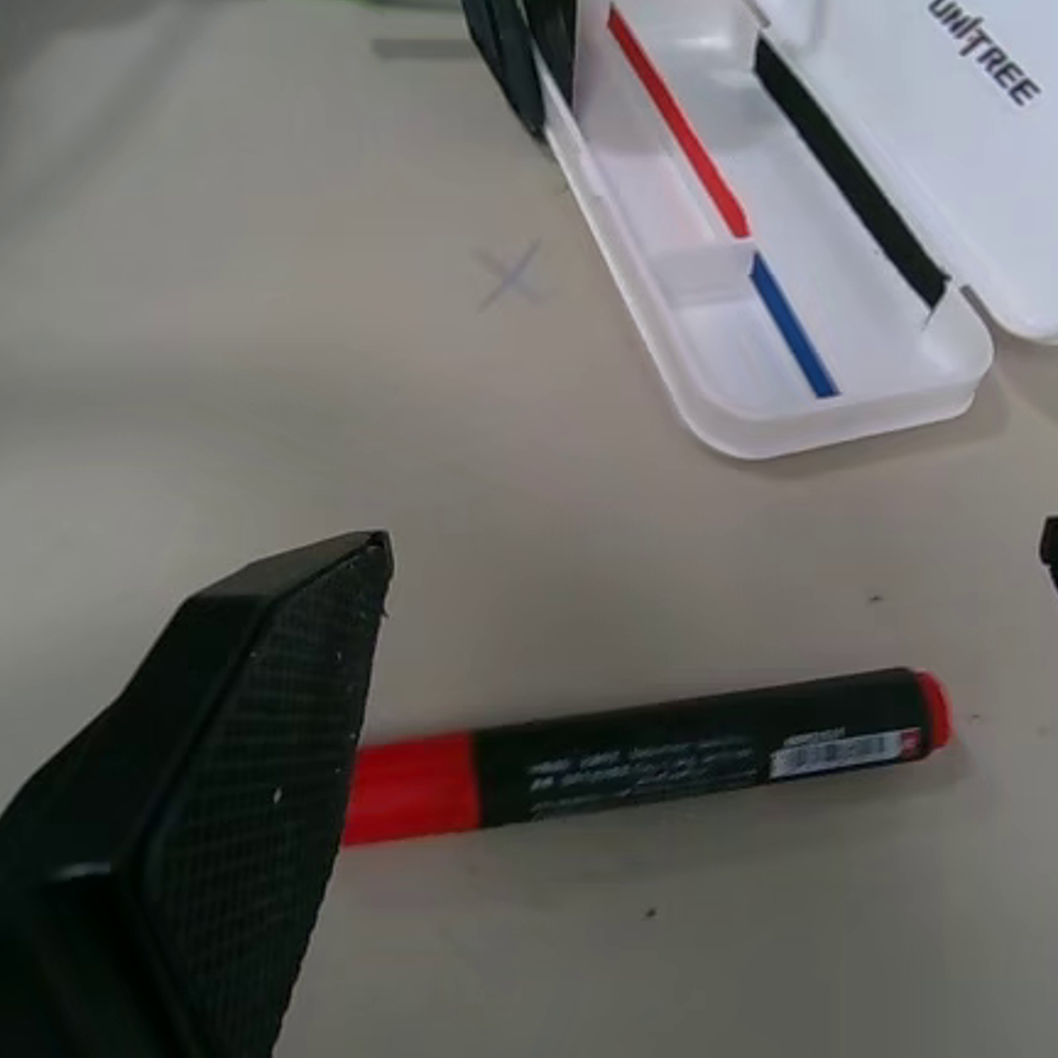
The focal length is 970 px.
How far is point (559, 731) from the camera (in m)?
0.179
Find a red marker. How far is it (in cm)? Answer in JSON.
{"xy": [647, 755], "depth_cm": 17.8}
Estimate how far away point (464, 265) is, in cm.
26.8
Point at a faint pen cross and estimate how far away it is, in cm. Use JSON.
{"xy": [513, 273], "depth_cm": 27.0}
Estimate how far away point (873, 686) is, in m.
0.192
